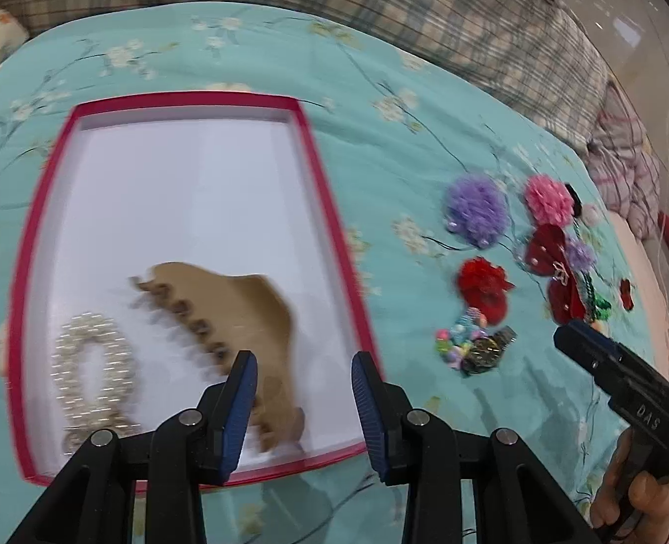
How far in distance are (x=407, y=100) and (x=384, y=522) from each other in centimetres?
43.5

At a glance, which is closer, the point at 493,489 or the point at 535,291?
the point at 493,489

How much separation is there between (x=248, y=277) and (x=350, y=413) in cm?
10.4

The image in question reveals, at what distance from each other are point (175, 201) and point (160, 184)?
0.070 ft

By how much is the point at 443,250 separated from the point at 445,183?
97mm

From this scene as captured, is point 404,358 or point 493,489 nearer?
point 493,489

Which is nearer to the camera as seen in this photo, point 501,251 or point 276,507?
point 276,507

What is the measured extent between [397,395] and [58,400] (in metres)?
0.17

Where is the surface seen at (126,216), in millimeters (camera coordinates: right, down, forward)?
(-143, -40, 175)

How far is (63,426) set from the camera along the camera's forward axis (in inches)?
3.98

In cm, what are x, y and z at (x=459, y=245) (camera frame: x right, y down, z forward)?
(12.9, -2.7, 29.8)

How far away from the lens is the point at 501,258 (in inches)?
11.92

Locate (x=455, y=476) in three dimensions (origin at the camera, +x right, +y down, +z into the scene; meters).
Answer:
(0.030, 0.047, 0.056)

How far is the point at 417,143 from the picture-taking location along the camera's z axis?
13.33 inches

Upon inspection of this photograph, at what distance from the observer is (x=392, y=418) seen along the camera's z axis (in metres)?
0.08

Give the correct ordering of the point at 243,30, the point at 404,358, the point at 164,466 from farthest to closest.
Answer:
the point at 243,30 > the point at 404,358 > the point at 164,466

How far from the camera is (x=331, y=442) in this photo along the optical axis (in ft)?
0.54

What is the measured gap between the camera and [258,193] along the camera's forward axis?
22.3 cm

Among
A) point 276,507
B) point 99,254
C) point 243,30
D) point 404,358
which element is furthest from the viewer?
point 243,30

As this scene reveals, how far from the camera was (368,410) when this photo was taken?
0.298ft

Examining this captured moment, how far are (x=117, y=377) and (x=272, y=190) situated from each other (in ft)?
0.56

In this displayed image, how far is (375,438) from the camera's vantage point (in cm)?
8.0

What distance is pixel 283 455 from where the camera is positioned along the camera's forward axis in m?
0.15
